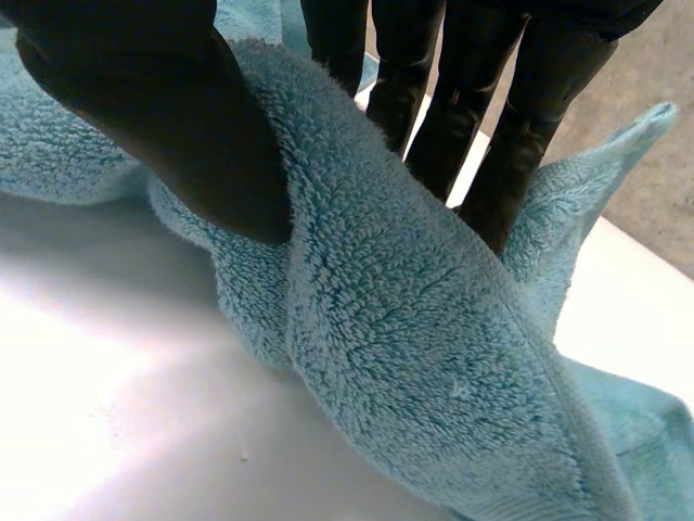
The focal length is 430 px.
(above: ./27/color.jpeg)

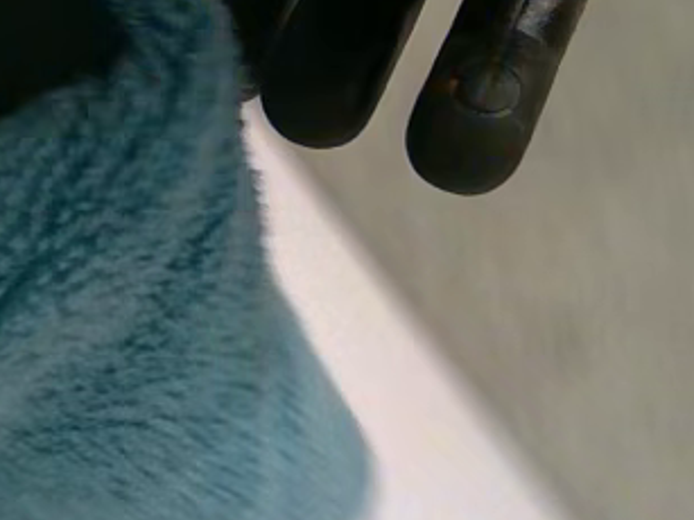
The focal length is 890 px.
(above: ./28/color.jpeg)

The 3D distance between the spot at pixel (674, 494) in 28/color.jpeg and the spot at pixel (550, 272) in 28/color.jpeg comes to 15 cm.
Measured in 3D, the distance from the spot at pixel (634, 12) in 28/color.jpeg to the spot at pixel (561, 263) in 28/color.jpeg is 16 cm.
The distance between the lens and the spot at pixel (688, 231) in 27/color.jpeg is 55 cm.
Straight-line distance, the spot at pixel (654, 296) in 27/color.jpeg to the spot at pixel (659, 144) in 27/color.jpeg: 21 cm.
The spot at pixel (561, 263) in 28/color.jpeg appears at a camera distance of 60 cm.
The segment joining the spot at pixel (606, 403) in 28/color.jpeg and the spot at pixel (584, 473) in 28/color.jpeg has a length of 5 cm.
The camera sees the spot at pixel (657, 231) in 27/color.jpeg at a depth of 57 cm.
